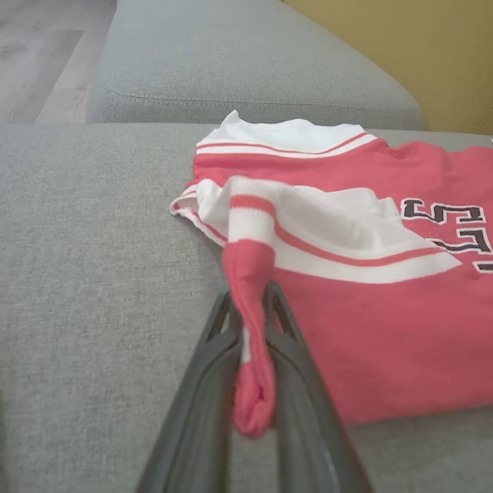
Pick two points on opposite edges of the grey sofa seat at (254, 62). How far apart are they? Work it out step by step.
Real span ~ 50.5 cm
Opposite edges: (101, 59), (375, 65)
Span in pixels = sqrt((375 - 101)**2 + (65 - 59)**2) = 274 px
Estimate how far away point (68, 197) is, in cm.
20.9
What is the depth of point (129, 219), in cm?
19.8
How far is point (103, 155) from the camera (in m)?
0.255
